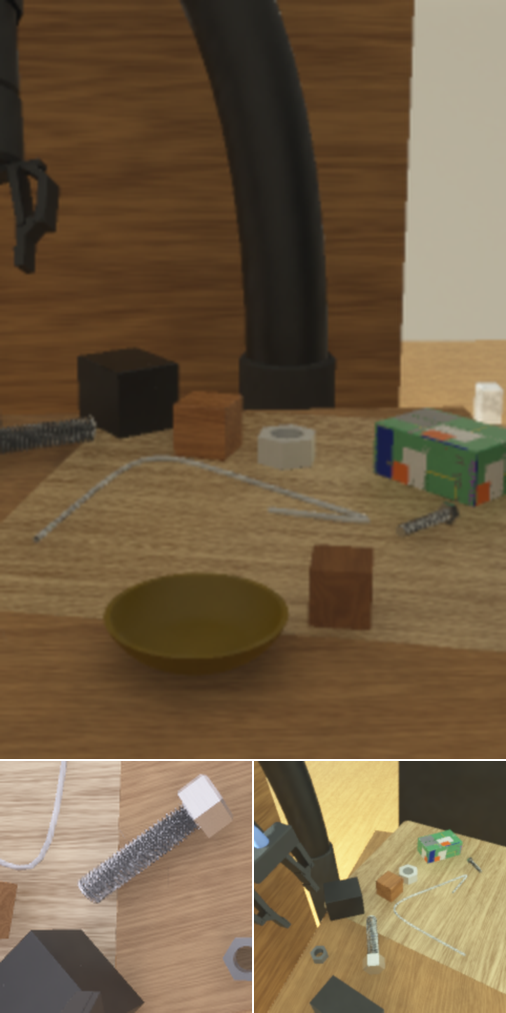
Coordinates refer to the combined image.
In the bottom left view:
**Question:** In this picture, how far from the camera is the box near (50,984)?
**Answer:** Roughly 216mm from the viewpoint.

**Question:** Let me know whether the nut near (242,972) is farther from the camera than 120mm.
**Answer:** Yes.

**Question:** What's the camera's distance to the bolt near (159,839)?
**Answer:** Approximately 231mm.

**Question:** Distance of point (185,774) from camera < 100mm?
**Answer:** No.

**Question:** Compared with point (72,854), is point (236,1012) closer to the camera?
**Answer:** Yes.

